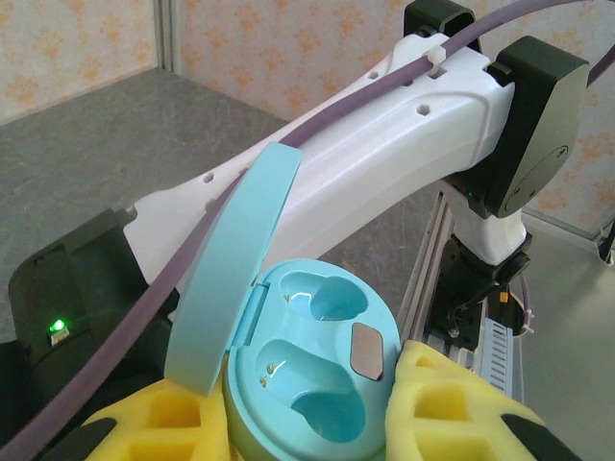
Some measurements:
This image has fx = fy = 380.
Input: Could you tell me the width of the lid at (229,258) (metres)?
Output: My estimate is 0.011 metres.
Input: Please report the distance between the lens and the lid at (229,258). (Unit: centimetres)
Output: 6.1 centimetres or so.
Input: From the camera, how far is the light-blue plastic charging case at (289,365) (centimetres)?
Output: I'd estimate 8.3 centimetres.
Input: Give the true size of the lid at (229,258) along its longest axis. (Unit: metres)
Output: About 0.052 metres.
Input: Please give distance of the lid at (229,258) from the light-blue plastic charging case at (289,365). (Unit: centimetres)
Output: I'd say 3.5 centimetres.
